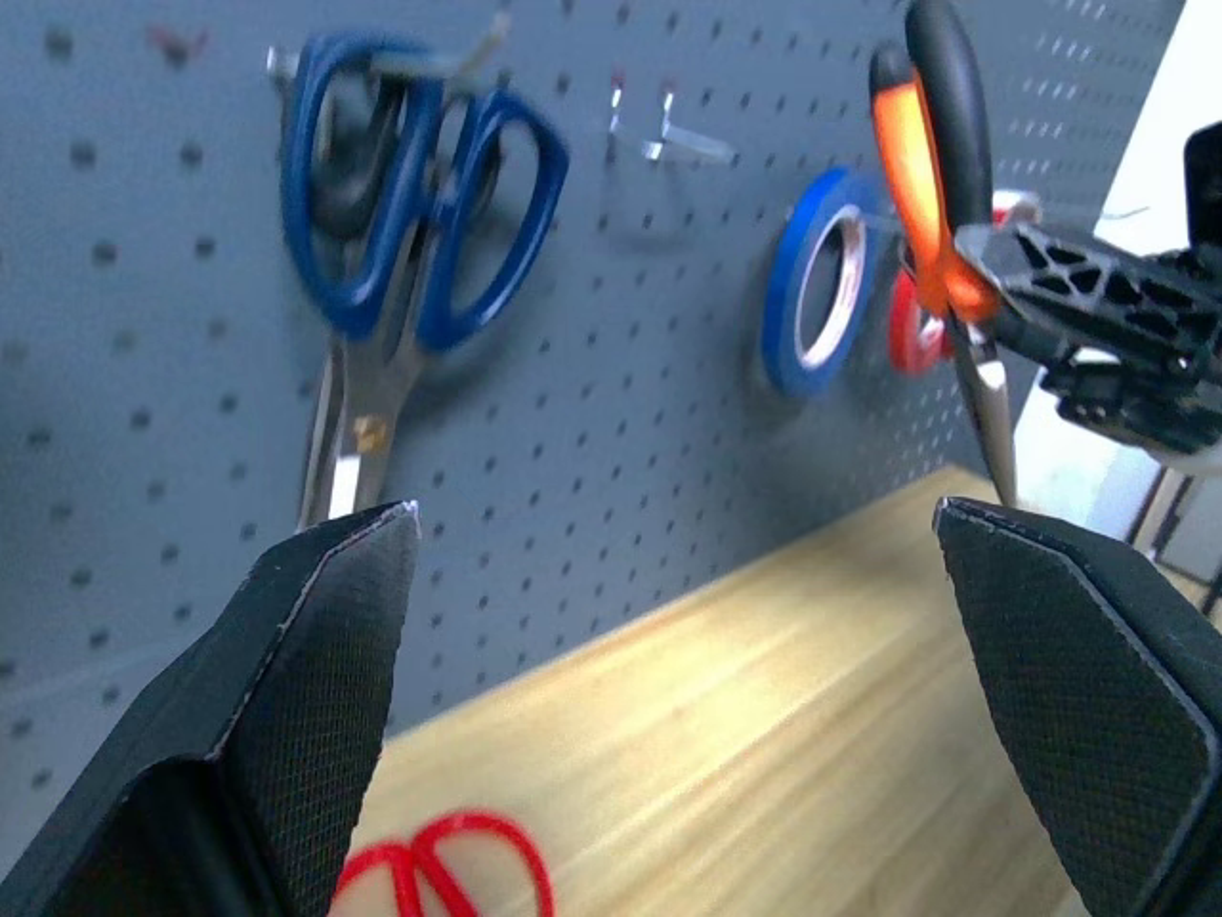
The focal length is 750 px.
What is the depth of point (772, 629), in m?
0.449
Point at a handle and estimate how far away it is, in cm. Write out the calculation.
Location: (443, 329)
Endpoints: (453, 347), (528, 106)
Span in pixels = √((528 − 453)² + (347 − 106)²) = 252 px
True span ≈ 7.3 cm
Depth = focal length × true span / span in pixels = 750 × 7.3 / 252 = 21.7 cm
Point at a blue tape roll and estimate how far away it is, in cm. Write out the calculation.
Location: (842, 195)
Endpoints: (792, 394), (848, 170)
Span in pixels = √((848 − 792)² + (394 − 170)²) = 231 px
True span ≈ 11.3 cm
Depth = focal length × true span / span in pixels = 750 × 11.3 / 231 = 36.7 cm
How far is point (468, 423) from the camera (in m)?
0.295
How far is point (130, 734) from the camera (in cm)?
6.0
